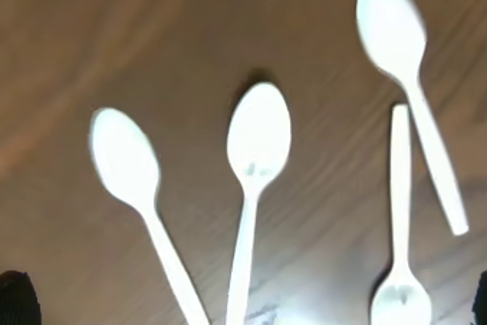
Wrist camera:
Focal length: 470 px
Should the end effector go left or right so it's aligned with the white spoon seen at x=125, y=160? left
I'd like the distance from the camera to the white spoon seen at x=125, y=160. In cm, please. 29.6
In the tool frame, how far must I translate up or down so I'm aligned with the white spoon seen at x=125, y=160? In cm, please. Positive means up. -6.5
